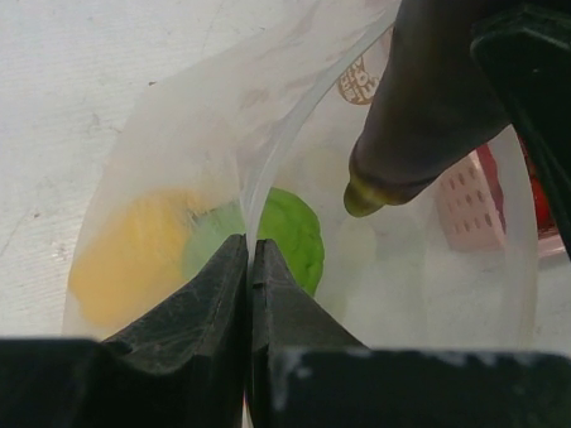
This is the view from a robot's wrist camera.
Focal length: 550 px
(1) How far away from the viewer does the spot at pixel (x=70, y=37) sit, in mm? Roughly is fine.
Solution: 386
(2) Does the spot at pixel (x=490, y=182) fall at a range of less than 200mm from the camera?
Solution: Nope
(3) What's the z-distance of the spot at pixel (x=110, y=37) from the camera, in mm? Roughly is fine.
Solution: 390
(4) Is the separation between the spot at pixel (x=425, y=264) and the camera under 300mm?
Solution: Nope
